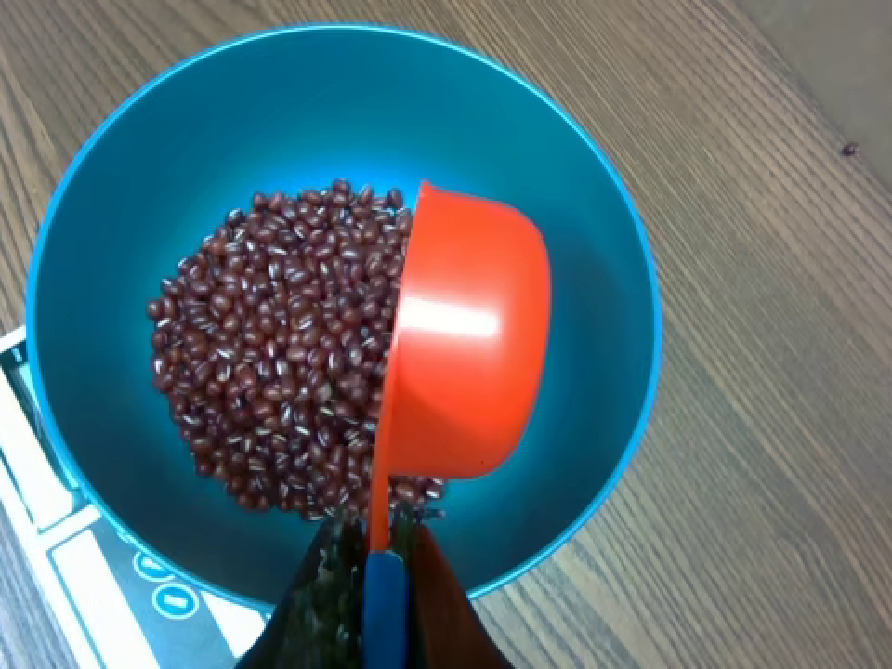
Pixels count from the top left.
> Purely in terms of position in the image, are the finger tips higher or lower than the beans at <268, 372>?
Lower.
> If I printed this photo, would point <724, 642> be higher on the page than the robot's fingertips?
No.
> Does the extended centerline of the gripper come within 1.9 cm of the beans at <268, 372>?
No.
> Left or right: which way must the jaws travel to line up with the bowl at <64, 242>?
Left.
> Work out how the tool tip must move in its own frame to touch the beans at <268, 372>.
Left by 4.0 cm, down by 2.1 cm, forward by 9.9 cm.
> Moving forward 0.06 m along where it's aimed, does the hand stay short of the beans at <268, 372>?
Yes.
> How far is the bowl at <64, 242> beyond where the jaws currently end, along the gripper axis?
8.2 cm.
